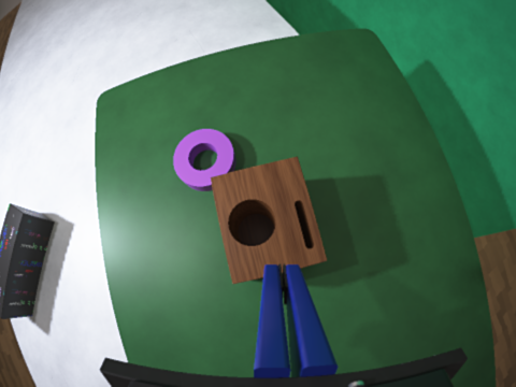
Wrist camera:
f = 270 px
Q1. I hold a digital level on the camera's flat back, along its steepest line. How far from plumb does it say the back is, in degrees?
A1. 75

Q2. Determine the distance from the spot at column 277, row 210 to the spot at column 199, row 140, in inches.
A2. 5

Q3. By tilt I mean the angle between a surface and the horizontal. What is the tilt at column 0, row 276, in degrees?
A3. 0

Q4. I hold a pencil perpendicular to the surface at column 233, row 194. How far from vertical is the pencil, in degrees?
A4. 0

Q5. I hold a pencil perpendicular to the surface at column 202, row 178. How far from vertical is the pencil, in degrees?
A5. 0

